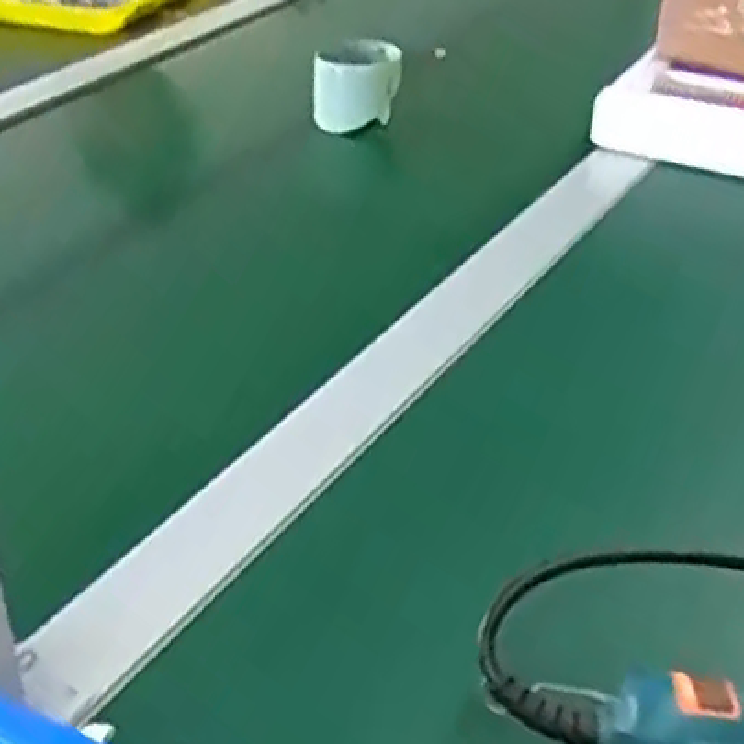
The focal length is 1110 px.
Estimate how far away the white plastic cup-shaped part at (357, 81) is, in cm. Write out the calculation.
Edge pixels: (356, 39), (356, 132)
True size: about 7.0 cm
Apparent size = 132 - 39 = 93 px
Distance from the camera = focal length * true size / apparent size = 1110 * 7.0 / 93 = 83.5 cm
